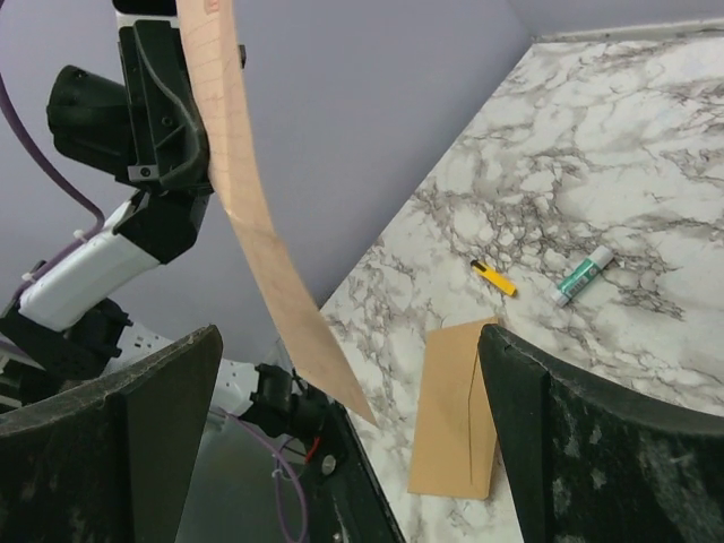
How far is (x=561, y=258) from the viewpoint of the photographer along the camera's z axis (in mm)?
550

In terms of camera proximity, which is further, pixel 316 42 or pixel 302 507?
pixel 316 42

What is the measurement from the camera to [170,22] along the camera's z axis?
0.295m

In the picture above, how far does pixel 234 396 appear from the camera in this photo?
623 mm

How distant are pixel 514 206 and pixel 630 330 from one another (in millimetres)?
269

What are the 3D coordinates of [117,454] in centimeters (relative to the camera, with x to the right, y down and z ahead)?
(-4.9, 3.6, 8.7)

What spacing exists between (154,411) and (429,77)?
873mm

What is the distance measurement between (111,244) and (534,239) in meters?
0.502

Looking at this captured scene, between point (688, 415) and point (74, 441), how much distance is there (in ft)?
0.332

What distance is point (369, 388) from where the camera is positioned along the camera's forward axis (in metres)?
0.694

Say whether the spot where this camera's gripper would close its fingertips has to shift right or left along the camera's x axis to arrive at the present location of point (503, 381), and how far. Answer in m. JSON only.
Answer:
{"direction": "right", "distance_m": 0.043}

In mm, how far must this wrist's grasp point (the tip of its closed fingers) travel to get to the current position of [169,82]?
202

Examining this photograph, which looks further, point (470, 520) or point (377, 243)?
point (377, 243)

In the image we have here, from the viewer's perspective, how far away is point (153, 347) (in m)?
0.567

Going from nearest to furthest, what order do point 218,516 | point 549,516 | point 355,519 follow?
point 549,516 < point 355,519 < point 218,516

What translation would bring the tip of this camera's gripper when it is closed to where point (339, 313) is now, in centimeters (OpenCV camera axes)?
(-4.4, 5.7, 71.7)

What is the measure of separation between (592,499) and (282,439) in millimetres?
785

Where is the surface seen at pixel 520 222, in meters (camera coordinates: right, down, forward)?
(0.222, -0.075, 0.632)

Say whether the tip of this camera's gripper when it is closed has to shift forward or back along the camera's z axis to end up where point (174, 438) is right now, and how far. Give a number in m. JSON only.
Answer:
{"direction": "back", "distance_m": 0.037}

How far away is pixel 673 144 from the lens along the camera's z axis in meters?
0.513

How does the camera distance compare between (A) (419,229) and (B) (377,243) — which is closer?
(A) (419,229)

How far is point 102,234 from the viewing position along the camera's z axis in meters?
0.418

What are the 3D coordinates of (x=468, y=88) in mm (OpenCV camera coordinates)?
(208, -374, 887)

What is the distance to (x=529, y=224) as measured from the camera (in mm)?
618

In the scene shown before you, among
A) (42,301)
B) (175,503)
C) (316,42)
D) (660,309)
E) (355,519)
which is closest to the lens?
(175,503)

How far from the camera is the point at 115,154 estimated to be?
1.183ft

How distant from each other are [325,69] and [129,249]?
522mm
